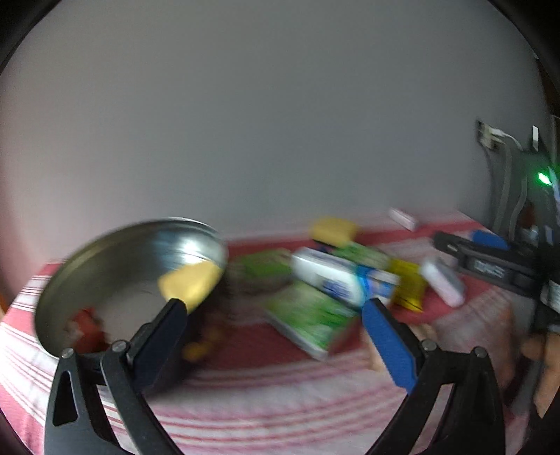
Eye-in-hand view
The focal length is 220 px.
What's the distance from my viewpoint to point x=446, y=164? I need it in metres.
About 0.368 metres.

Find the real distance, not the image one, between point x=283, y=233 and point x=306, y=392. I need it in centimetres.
I'd say 26.8 centimetres.

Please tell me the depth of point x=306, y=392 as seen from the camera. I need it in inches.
Point x=306, y=392 sits about 5.5 inches away.

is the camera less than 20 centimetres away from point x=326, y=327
Yes.

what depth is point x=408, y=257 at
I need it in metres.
Around 0.287 metres.

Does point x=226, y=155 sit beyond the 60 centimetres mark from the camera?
No.

